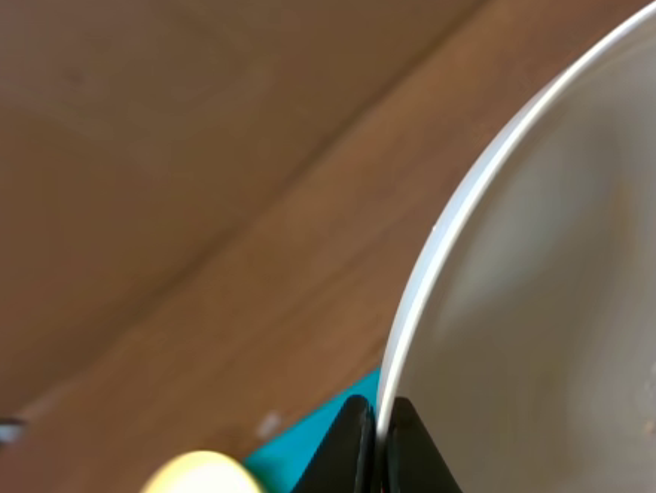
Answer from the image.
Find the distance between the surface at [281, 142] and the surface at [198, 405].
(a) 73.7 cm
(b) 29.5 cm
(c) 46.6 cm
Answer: b
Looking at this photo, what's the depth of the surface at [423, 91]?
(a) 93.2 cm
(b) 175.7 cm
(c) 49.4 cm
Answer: c
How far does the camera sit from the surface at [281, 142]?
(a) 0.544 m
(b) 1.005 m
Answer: a
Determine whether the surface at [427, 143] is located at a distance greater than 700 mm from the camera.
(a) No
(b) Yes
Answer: a
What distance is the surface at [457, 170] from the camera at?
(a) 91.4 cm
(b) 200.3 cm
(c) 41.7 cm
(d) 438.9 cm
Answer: c
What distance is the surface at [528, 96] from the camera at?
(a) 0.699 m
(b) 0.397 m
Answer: b
